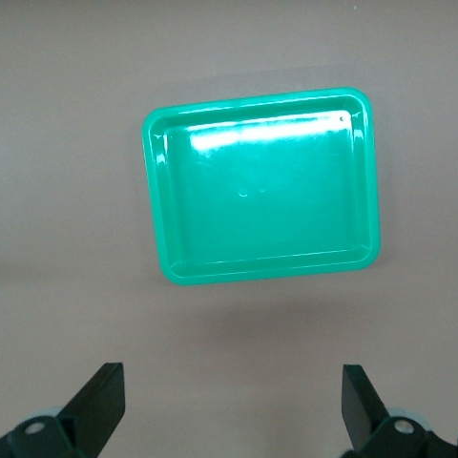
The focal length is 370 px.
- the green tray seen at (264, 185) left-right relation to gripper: right
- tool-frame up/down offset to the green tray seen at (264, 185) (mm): up 99
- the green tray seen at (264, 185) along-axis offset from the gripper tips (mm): 415
